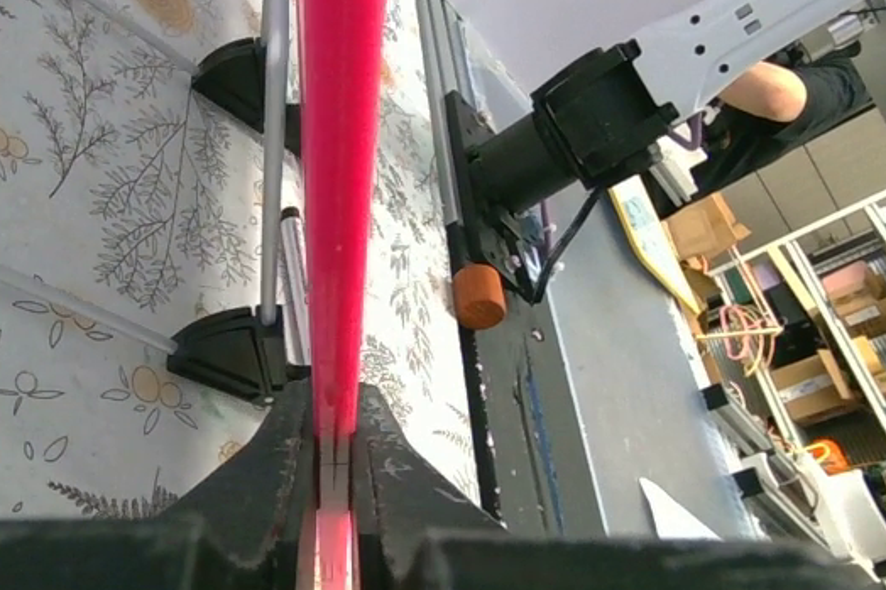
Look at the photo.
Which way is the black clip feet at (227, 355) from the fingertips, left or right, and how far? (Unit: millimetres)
37 mm left
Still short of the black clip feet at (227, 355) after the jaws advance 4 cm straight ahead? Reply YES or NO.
YES
